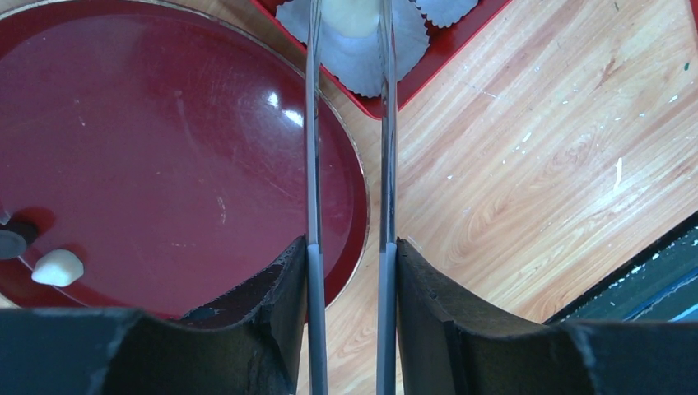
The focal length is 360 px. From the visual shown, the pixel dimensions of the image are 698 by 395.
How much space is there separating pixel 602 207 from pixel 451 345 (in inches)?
14.05

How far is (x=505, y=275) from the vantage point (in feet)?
1.213

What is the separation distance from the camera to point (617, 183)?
12.87 inches

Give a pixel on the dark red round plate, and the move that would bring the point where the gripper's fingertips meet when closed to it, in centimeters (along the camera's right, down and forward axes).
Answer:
[165, 148], offset (-13.8, -5.6, 10.9)

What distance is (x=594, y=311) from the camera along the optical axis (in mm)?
415

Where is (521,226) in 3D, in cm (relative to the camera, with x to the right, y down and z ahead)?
(15.9, 2.5, 34.0)

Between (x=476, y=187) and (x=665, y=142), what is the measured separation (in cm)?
17.2

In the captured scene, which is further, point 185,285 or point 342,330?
point 342,330

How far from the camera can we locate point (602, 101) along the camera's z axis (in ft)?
0.934

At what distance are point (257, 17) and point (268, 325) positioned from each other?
0.217 m

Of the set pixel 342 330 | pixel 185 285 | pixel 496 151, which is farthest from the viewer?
pixel 342 330

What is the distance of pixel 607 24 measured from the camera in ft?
0.837

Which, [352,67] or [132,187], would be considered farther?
[132,187]

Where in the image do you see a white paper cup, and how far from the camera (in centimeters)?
[354, 53], 23.8 centimeters

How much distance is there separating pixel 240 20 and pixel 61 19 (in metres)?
0.103

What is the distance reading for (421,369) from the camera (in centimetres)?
8.5

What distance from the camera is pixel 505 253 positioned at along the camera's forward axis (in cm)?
35.4

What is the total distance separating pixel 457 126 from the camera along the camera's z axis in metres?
0.281

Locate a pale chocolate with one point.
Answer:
[350, 12]

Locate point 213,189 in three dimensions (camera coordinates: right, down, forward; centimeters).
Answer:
(-11.1, -0.9, 27.9)
